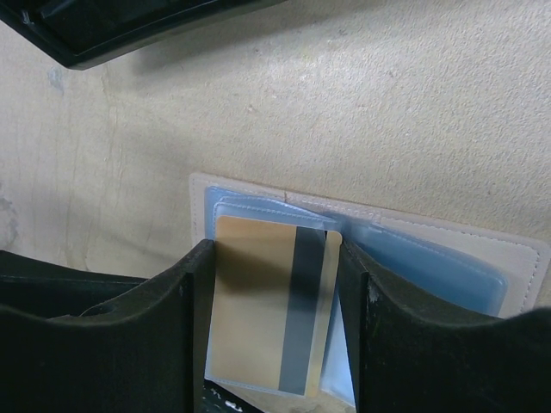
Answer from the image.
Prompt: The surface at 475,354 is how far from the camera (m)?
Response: 0.048 meters

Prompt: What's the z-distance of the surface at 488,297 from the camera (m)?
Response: 0.127 meters

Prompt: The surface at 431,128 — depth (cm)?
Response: 12.2 centimeters

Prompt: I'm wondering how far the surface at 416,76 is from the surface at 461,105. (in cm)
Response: 1.9 centimeters

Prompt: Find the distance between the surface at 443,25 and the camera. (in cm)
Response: 11.1 centimeters

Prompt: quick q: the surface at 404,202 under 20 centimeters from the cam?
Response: yep

